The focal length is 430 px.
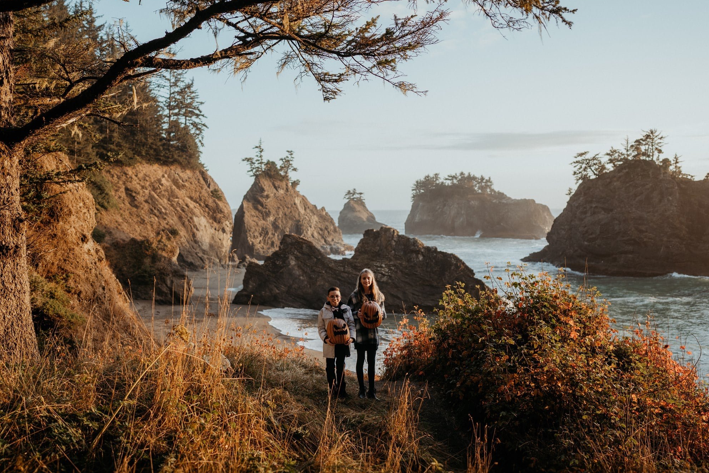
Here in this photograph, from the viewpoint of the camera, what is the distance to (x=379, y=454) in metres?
3.64

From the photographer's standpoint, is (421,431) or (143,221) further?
(143,221)

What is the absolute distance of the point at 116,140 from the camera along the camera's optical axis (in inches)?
997

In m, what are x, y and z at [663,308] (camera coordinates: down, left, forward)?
(3.40, -14.57, 20.43)

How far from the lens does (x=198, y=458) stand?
286 centimetres

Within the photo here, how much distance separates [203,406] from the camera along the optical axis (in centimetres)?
348

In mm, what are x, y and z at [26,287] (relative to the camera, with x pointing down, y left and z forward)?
(571, 3669, 4843)

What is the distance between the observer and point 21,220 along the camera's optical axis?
187 inches

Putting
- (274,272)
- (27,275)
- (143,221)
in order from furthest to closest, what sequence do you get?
1. (143,221)
2. (274,272)
3. (27,275)

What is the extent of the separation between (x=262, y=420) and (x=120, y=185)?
24945 millimetres

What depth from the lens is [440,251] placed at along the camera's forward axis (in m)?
19.7

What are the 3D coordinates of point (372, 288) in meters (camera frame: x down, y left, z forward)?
(0.67, -0.23, 5.59)

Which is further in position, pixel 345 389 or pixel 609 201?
pixel 609 201

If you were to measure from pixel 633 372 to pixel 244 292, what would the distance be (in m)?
16.6

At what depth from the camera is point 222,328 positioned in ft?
15.2

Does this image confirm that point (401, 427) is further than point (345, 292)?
No

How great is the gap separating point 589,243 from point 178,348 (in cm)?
3732

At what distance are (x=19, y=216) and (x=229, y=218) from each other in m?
30.1

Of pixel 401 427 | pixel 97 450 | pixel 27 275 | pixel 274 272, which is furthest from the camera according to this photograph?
pixel 274 272

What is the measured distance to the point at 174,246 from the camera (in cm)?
2107

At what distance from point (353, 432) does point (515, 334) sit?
8.00ft

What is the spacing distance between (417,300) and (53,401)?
16.4m

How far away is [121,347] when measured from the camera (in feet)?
16.6
